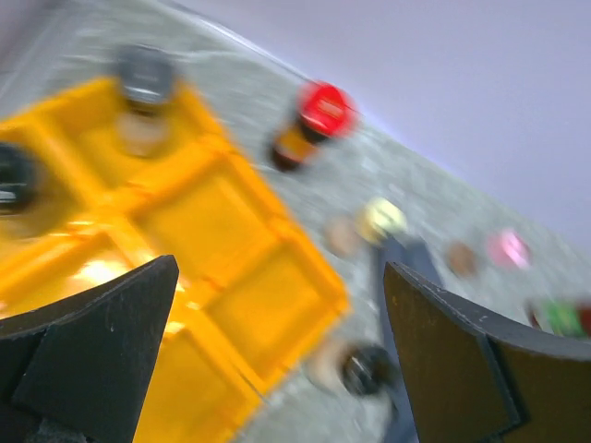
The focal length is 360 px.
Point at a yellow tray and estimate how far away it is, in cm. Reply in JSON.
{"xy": [259, 295], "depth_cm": 46.1}
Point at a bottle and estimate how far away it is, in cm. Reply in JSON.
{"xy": [325, 114], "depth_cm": 40.6}
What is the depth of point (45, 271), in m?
0.328
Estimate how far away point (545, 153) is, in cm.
57.2
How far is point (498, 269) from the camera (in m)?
0.660
